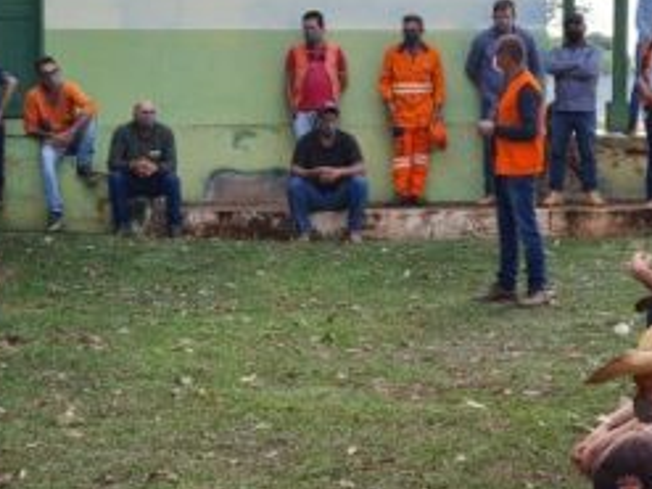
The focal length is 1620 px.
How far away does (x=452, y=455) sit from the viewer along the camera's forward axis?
22.4 ft

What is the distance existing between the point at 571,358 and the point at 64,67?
774 cm

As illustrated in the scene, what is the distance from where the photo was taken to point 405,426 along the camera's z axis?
730cm

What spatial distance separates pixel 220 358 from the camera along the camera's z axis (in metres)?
8.84

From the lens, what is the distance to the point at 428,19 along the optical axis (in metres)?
15.4

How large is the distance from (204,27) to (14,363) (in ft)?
23.6

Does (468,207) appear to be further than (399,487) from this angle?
Yes

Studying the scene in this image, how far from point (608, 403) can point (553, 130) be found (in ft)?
23.8

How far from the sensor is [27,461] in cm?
669

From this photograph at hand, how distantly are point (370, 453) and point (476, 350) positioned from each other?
2.29m

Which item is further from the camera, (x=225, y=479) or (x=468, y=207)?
(x=468, y=207)

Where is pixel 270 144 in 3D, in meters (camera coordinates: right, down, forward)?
(-0.53, -0.95, 15.42)

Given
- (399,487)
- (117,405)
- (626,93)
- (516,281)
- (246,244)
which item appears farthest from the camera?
(626,93)

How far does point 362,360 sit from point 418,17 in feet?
22.9

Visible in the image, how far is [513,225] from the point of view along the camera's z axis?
10317 millimetres

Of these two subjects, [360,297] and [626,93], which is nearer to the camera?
[360,297]

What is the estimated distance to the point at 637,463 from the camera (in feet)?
9.90

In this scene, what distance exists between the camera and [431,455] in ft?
22.4

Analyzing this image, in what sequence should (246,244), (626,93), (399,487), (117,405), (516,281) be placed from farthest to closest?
(626,93) > (246,244) > (516,281) > (117,405) > (399,487)

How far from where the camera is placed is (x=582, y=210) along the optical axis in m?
14.3

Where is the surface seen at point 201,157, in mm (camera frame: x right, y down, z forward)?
(-1180, -827, 15372)

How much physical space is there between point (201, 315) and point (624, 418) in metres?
5.95

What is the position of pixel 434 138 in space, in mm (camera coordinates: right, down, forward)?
(1002, -984, 15250)
